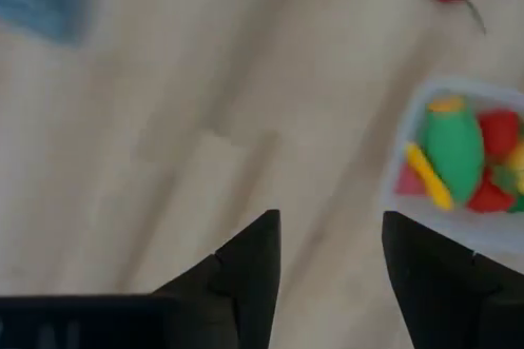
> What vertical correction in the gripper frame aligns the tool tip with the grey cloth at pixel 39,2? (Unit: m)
Move the gripper 0.087 m up.
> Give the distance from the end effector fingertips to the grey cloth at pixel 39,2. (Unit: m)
0.289 m from the fingertips.
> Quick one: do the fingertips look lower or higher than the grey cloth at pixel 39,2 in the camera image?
In the camera image, the fingertips appear lower than the grey cloth at pixel 39,2.
